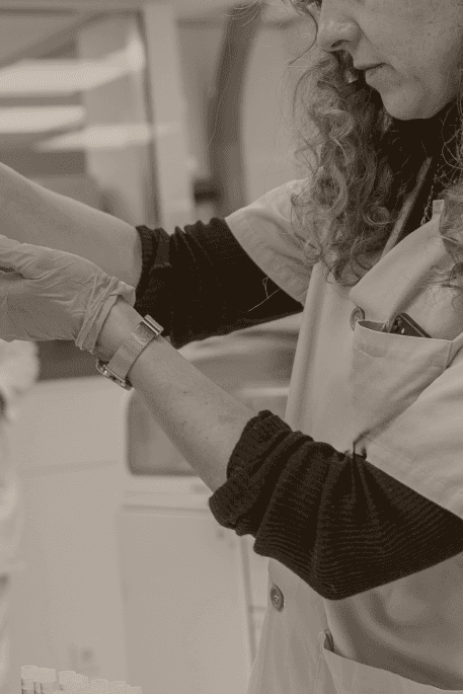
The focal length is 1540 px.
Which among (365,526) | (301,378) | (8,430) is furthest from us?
(8,430)

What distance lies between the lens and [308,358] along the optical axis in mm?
1420

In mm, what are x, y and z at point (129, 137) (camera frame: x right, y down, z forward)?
(-356, -730, 5318)

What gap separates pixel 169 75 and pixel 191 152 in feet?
1.02

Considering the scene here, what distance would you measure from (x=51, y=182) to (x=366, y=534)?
13.6ft

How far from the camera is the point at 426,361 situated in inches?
49.5

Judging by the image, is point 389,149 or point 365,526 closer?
point 365,526

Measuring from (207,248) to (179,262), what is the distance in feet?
0.11

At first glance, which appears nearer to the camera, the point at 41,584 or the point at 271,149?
the point at 41,584

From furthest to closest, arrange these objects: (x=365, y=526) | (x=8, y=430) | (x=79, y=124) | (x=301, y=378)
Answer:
1. (x=79, y=124)
2. (x=8, y=430)
3. (x=301, y=378)
4. (x=365, y=526)

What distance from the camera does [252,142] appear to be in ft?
18.6

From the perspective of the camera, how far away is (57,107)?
17.2 feet

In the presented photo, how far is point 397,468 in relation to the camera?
1188 mm

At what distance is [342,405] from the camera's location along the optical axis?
4.42 feet

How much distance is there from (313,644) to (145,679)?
5.15ft

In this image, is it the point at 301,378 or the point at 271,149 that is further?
the point at 271,149

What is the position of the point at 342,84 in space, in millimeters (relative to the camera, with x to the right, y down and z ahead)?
(107, -252, 1470)

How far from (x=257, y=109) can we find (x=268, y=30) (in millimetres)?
294

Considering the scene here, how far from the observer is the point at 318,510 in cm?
119

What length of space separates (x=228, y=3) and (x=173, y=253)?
4.05 meters

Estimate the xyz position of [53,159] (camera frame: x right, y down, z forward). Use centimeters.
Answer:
(-61, -64, 523)

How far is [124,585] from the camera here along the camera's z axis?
2968 millimetres

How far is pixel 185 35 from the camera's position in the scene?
5498 mm
